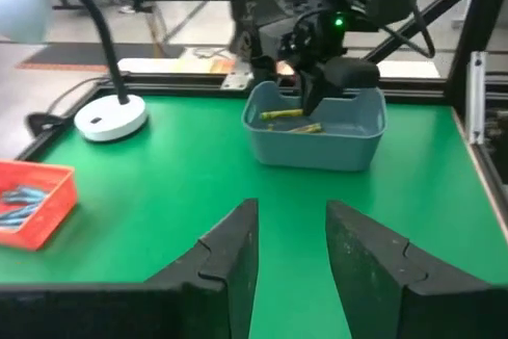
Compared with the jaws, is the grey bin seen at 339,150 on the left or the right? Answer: I'd say right.
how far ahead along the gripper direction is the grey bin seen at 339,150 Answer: 35.2 cm forward.
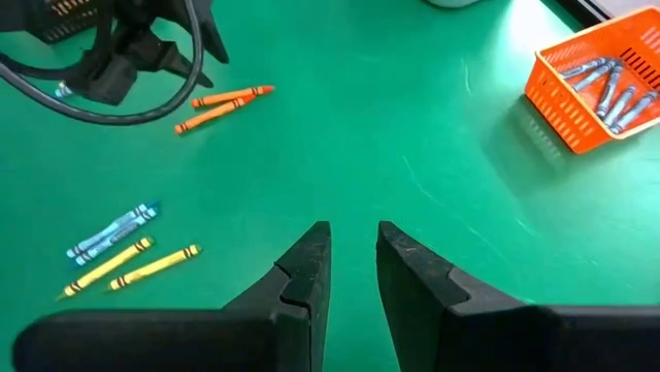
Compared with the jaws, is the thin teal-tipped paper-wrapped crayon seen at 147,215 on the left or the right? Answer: I'd say left.
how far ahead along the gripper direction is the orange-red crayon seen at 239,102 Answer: 27.9 cm forward.
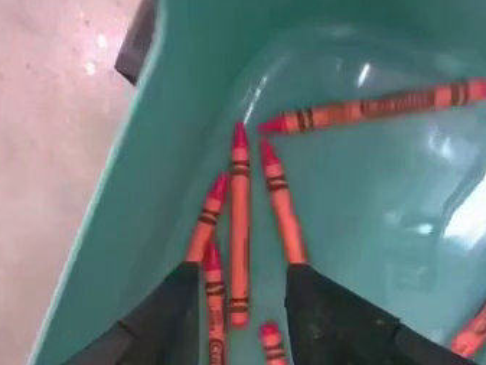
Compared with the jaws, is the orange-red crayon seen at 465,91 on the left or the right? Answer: I'd say right.
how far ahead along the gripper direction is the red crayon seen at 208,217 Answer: 9.9 cm forward.
